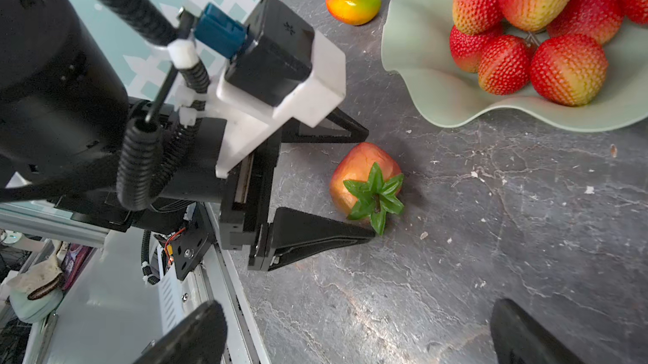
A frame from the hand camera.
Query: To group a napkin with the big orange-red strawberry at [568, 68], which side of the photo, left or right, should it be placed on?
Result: right
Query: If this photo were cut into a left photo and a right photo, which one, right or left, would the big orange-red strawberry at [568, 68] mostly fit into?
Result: right
